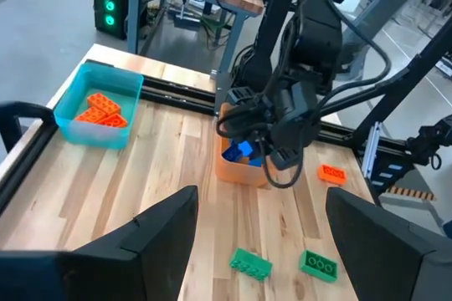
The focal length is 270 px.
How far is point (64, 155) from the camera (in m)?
0.489
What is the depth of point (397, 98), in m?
0.680
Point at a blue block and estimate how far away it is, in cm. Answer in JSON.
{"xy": [243, 146], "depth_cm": 44.5}
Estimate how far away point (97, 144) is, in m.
0.521
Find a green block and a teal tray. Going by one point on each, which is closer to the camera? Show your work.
Green block: pixel (316, 266), depth ≈ 48.0 cm
Teal tray: pixel (102, 79), depth ≈ 60.6 cm
Comparison: 48.0 < 60.6
Answer: green block
